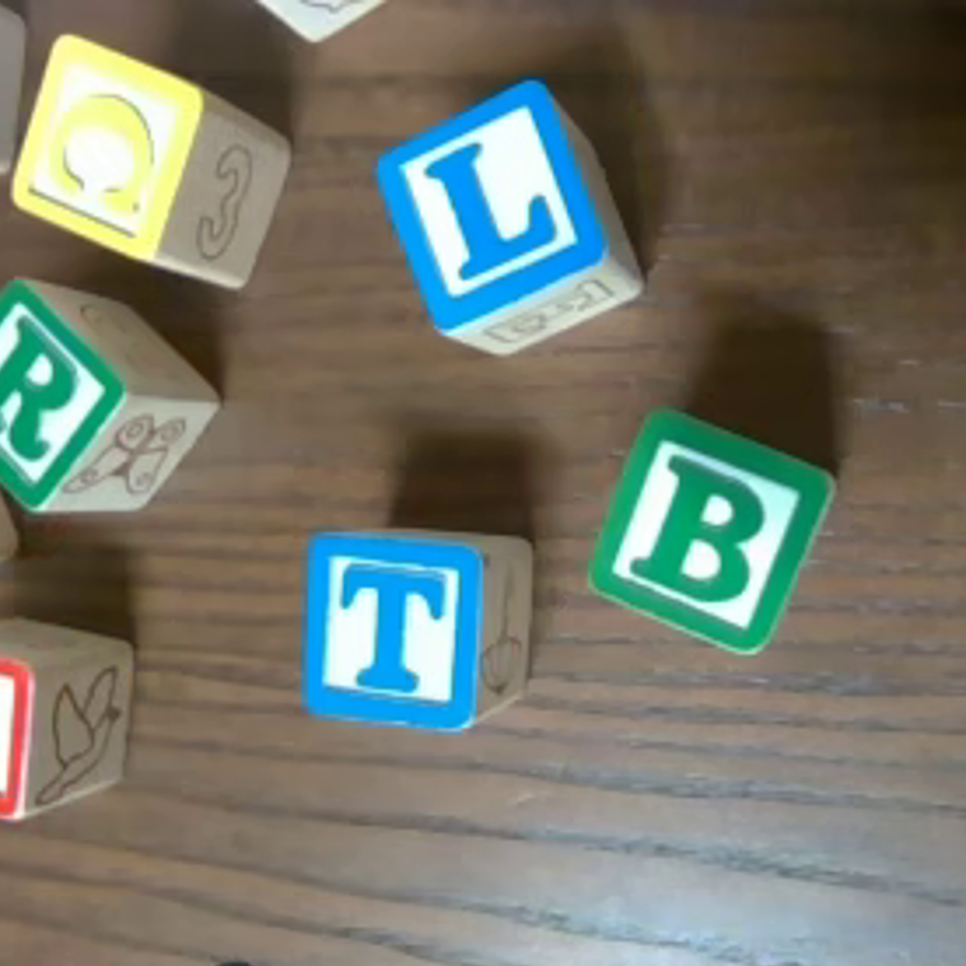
To make the green cube seen at 719,502's bounding box enclose the green-topped cube seen at 75,400 as well, do you extend it on the right or left side? Answer: Left
Would sliding the green cube seen at 719,502 a little leftward in the image bring it nearer to the green-topped cube seen at 75,400? Answer: Yes
